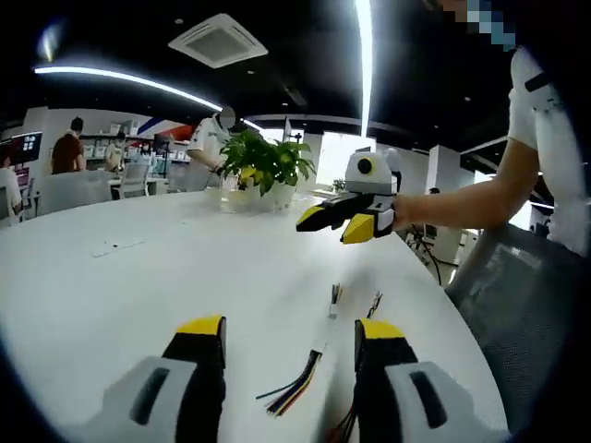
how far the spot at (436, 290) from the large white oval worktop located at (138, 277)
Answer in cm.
48.2 cm.
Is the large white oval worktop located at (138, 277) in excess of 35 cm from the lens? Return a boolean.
False
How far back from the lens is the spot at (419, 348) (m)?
0.146 m.
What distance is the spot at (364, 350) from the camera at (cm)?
7.4 cm.
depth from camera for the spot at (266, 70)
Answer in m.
2.711 m.
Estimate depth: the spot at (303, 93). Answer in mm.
3677 mm.
